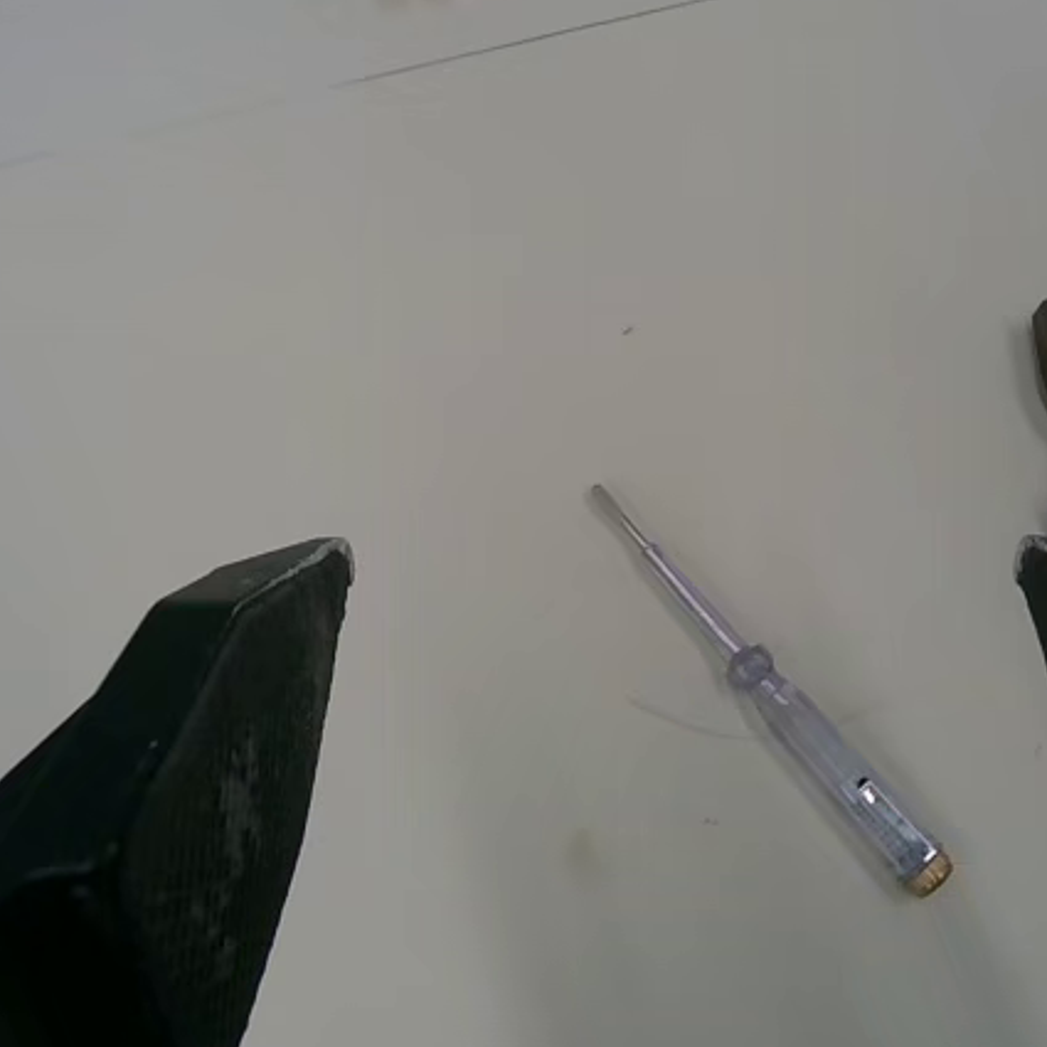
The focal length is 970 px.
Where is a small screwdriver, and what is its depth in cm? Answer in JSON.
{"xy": [777, 695], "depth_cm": 25.4}
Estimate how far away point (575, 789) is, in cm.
24.3
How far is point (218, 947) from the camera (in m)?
0.068
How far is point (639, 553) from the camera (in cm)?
27.3
